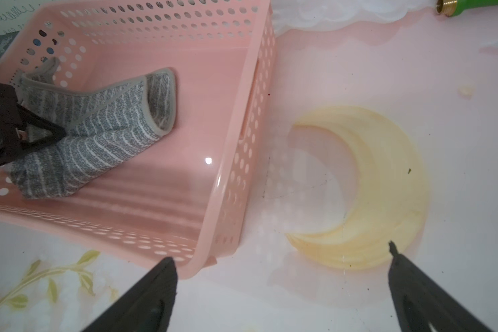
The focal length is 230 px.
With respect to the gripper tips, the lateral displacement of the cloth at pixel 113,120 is 0.22 m to the left.
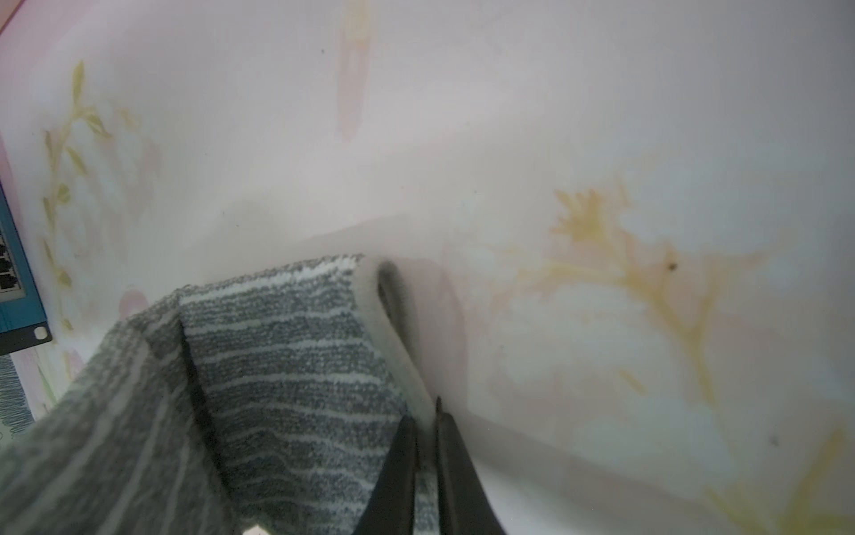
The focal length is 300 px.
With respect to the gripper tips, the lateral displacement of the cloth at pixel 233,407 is 0.08 m to the left.
